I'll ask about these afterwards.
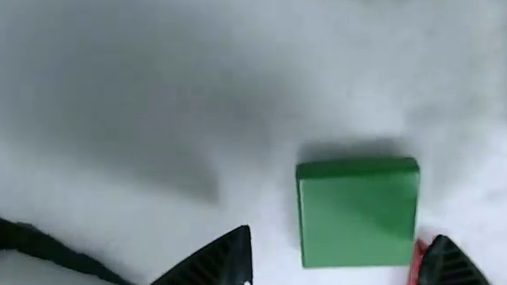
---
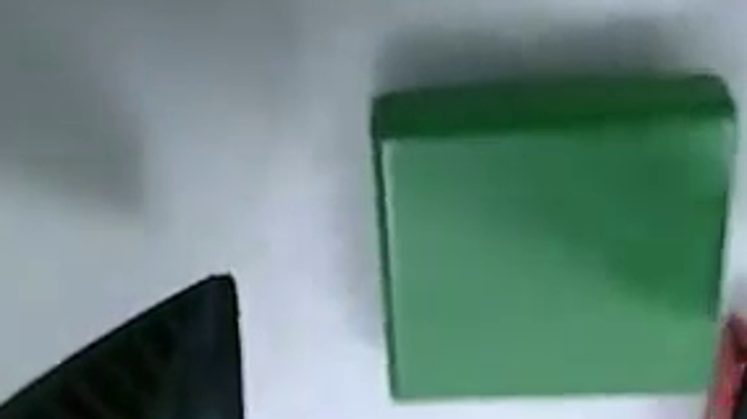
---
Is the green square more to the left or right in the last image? right
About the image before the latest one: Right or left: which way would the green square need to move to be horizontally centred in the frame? left
